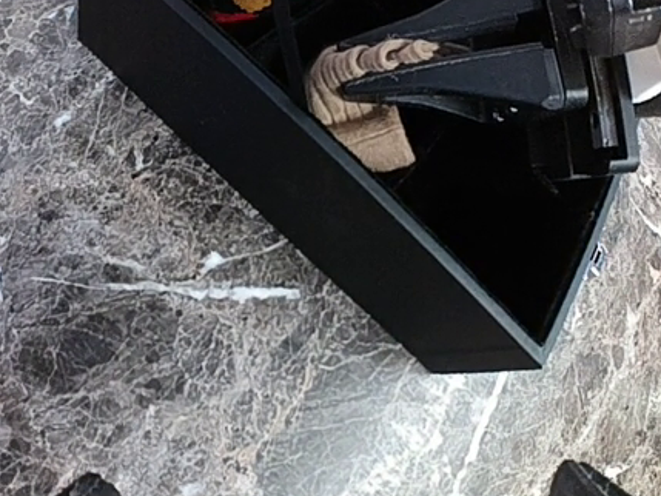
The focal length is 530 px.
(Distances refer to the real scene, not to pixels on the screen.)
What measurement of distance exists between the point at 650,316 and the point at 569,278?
0.197 meters

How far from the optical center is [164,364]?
0.679 feet

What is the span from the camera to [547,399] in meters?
0.285

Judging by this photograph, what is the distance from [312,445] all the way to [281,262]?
0.275 feet

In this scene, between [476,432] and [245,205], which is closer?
[245,205]

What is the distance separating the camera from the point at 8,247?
0.624 feet

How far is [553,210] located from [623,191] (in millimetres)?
157

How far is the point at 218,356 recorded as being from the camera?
0.712ft

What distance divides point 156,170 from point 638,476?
0.363 meters

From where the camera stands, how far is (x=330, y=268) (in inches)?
9.36

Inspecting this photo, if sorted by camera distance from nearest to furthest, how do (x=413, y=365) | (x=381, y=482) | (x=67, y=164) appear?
(x=67, y=164) → (x=381, y=482) → (x=413, y=365)

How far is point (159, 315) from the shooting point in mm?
211

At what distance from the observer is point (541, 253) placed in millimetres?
234

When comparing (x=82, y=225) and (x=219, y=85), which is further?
(x=82, y=225)

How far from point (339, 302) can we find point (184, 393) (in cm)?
8.3

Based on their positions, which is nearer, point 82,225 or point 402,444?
point 82,225

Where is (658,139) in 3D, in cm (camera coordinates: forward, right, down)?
(40.5, 29.5, -9.4)

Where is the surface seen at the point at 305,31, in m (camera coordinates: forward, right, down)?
(0.212, -0.010, -0.092)

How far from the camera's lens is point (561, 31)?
6.17 inches

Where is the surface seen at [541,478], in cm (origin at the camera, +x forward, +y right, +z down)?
(27.1, 12.2, 13.5)

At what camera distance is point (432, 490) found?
0.243 metres

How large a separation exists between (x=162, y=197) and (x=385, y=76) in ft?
0.357

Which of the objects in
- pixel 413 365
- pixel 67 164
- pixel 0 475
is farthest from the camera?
pixel 413 365
